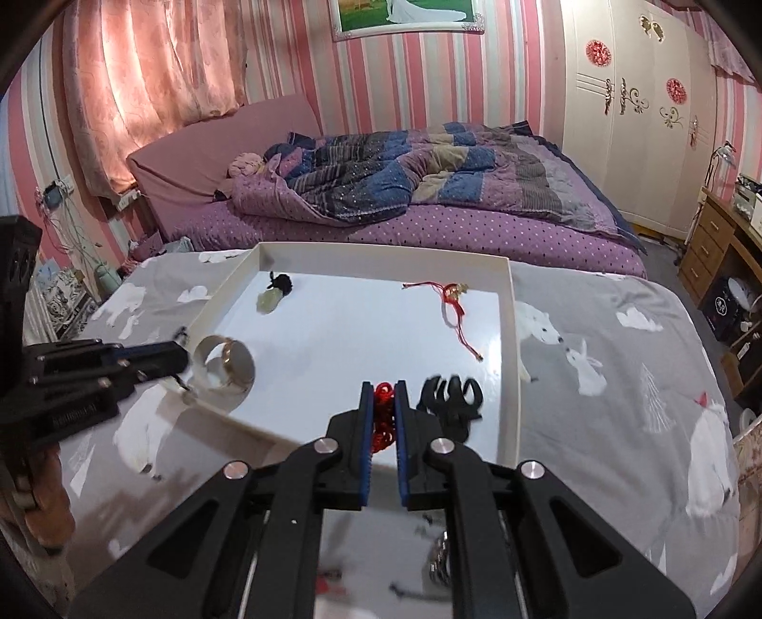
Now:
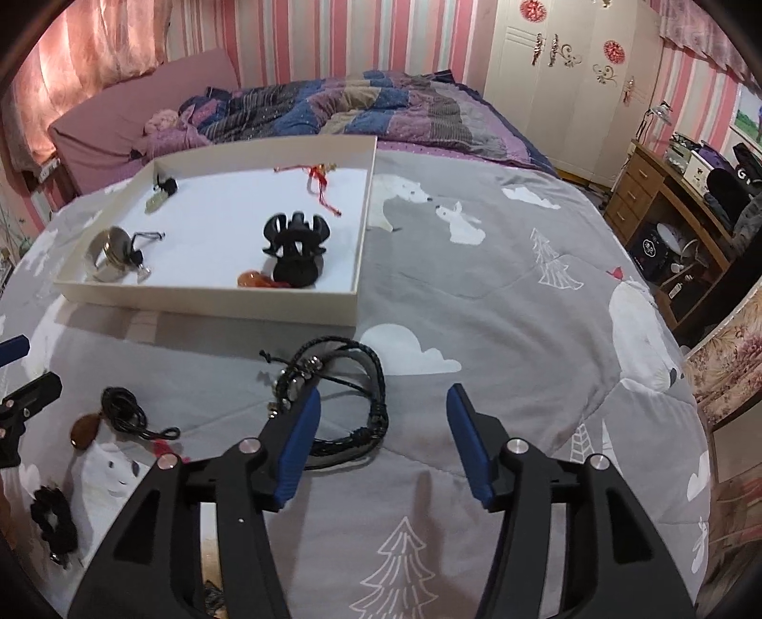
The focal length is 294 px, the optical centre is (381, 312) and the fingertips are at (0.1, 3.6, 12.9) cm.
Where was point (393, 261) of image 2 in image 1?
[532, 418]
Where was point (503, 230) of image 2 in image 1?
[619, 371]
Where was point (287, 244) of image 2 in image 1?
[448, 414]
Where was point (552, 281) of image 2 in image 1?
[653, 425]
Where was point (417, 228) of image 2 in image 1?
[551, 377]
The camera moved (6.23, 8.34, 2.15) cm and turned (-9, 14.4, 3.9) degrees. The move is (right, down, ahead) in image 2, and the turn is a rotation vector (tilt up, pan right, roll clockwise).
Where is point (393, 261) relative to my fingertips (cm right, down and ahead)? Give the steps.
Match in image 1: (532, 418)
Lens distortion: too large to triangulate
Depth by eye ≈ 22.0 cm
Right of the camera = (x − centre x) × depth ÷ focal length = (393 − 381) × 22.0 ÷ 294 = 0.9 cm
Down from the camera = (y − centre y) × depth ÷ focal length = (261 − 312) × 22.0 ÷ 294 = -3.8 cm
Offset = (right, down, depth) − fingertips = (0.9, -3.8, 22.0) − (0.1, 3.6, 12.9) = (0.8, -7.4, 9.1) cm
Would the fingertips close on that exact spot? no
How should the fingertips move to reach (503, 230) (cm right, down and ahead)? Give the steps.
Match in image 1: (619, 371)
Lens distortion: too large to triangulate
Depth by eye ≈ 25.2 cm
Right of the camera ≈ 11.4 cm
Down from the camera ≈ -7.8 cm
Offset = (right, down, depth) − fingertips = (11.4, -7.8, 25.2) − (0.1, 3.6, 12.9) = (11.3, -11.4, 12.3) cm
Would the fingertips close on that exact spot? no
